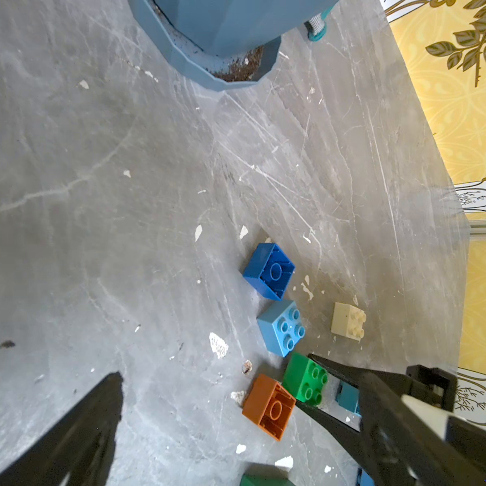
Q: Does the direction the gripper faces take it within 2cm of the blue brick at x=270, y=269?
A: Nope.
Q: Going 7cm along the direction the fingers point: short of the blue brick at x=270, y=269 still?
A: Yep.
